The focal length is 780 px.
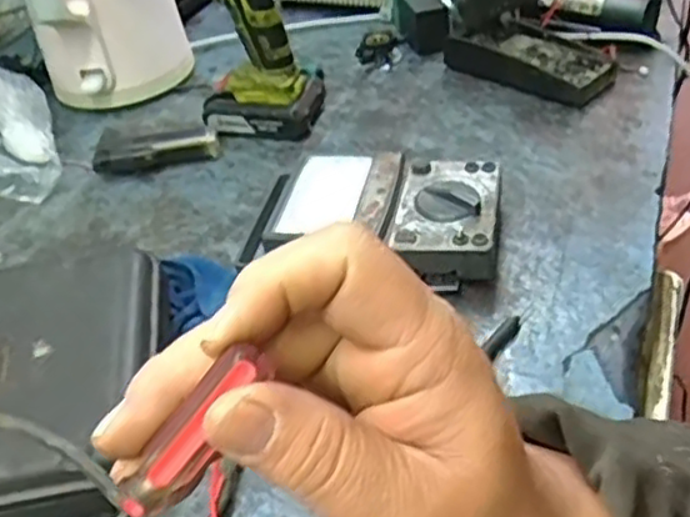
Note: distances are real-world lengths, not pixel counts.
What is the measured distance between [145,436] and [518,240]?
0.431 meters

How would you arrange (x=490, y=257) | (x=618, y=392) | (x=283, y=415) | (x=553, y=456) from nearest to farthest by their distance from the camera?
(x=283, y=415), (x=553, y=456), (x=618, y=392), (x=490, y=257)

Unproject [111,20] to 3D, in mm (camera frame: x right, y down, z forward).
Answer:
(-228, -233, 762)

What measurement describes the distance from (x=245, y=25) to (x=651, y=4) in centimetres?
41.7

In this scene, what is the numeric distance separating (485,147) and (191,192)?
0.863 ft

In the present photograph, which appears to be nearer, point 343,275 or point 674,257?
point 343,275

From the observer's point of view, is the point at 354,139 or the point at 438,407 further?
the point at 354,139

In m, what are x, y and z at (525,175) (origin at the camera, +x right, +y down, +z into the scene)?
(0.152, -0.070, 0.649)

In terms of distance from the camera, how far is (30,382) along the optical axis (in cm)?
44.9

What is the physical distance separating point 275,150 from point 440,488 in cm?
55.2

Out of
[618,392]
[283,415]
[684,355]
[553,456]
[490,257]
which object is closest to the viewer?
[283,415]

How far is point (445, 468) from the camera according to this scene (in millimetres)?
215

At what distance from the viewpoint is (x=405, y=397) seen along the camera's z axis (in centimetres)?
21.6

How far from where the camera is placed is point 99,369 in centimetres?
44.7

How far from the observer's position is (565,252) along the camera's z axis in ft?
1.880

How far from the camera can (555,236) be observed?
1.926 ft

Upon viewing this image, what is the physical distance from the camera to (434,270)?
0.558 m

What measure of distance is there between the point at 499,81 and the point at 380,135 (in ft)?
0.447

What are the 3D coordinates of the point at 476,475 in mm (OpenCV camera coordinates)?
(36, 59, 215)

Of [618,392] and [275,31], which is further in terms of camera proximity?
[275,31]

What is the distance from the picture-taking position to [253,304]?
20.6cm

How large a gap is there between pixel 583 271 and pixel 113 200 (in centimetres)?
40.7

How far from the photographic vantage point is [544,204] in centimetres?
61.8
